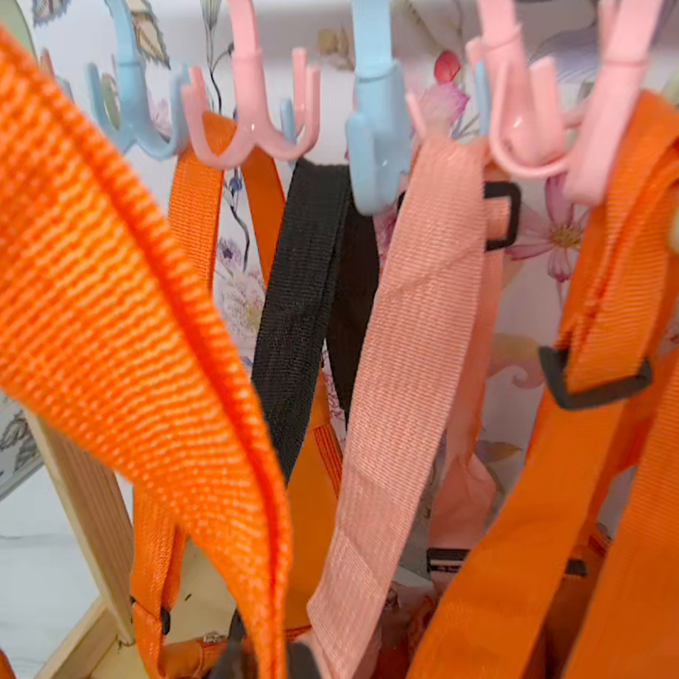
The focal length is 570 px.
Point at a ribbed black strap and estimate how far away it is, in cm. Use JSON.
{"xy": [318, 193], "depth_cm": 22.2}
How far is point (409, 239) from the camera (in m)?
0.197
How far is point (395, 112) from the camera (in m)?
0.196
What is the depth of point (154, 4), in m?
0.479
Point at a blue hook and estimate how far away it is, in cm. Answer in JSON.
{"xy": [380, 123], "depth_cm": 19.4}
